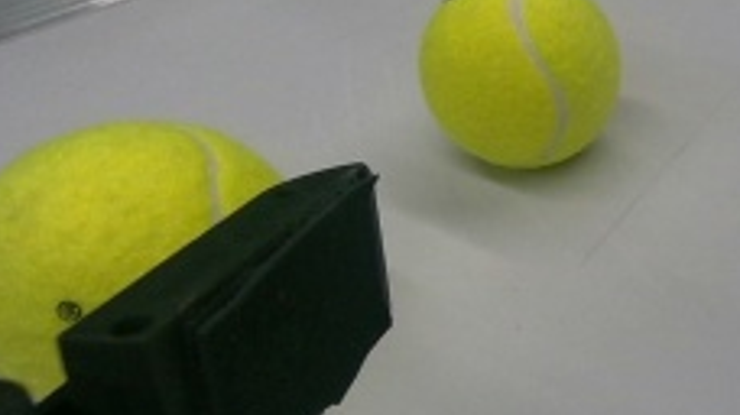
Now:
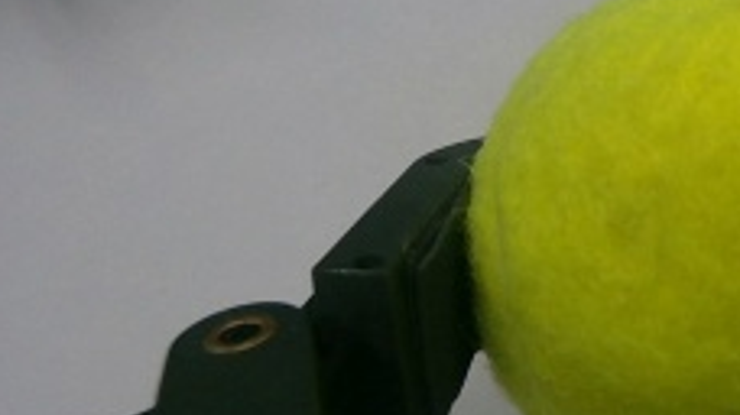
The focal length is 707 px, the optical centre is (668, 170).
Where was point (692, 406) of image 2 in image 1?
[93, 274]
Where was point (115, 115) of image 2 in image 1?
out of view
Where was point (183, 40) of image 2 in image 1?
out of view
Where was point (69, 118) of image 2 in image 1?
out of view
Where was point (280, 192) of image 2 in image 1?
out of view
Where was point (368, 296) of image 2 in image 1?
on the gripper
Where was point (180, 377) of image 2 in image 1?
on the gripper
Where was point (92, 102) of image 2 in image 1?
out of view
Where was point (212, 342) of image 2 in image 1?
on the gripper
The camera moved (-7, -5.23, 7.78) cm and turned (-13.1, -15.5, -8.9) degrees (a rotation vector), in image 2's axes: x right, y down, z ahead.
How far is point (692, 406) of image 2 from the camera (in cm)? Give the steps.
Same point in image 1: (93, 274)
Lens distortion: small
Corrected for the turn = (93, 274) rotated by (13.1, 15.5, 8.9) degrees = (361, 44)
Disparity in y = 44 - 406 = -362 px
Pixels from centre = 44 - 170 = -126 px
Depth = (focal length × move down - pixels from centre × move ahead) / disparity = (707 × (-5.23) - (-126) × 7.78) / (-362) = (-3697.61 - (-980.28)) / (-362) = -2717.33 / (-362) = 7.5 cm
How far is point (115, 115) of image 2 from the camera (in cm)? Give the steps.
Same point in image 1: out of view, so can't triangulate
Estimated depth ≈ 19.0 cm
